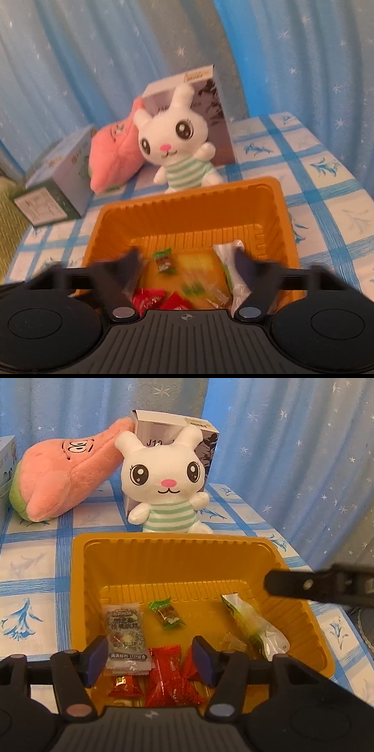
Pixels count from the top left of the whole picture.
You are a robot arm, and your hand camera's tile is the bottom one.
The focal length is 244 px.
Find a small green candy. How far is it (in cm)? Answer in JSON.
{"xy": [166, 614], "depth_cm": 27.6}
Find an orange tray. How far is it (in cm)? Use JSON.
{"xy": [79, 584], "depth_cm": 22.2}
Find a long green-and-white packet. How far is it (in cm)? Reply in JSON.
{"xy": [252, 633], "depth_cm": 26.6}
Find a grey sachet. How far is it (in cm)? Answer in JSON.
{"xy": [125, 636], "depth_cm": 23.2}
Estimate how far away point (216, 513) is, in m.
0.493
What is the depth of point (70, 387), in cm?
42.2
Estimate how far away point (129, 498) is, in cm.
36.5
